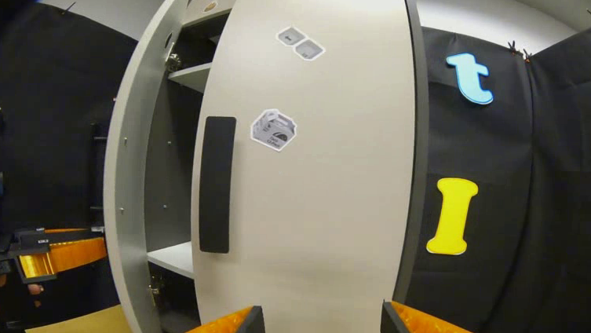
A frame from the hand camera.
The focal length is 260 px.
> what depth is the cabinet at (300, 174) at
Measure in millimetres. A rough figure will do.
About 298 mm.
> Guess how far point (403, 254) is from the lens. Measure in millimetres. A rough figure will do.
About 265 mm.
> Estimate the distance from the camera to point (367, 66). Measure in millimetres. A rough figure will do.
About 291 mm.
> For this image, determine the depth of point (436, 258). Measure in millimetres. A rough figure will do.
About 733 mm.
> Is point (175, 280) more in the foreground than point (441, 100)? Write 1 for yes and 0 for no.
1
